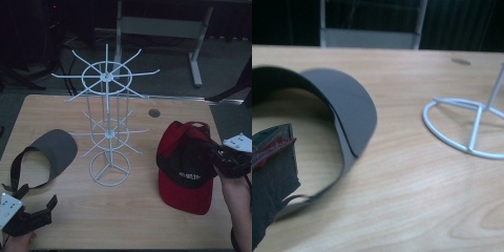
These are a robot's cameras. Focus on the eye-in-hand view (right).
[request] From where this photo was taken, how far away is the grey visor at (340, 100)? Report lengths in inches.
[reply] 10 in
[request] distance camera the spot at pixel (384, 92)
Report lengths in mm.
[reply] 352 mm
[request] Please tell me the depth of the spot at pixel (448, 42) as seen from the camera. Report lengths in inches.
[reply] 96 in
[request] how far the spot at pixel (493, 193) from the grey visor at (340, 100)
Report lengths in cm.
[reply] 18 cm
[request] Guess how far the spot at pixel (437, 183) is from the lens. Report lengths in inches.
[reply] 8 in
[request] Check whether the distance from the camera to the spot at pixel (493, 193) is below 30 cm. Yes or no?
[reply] yes
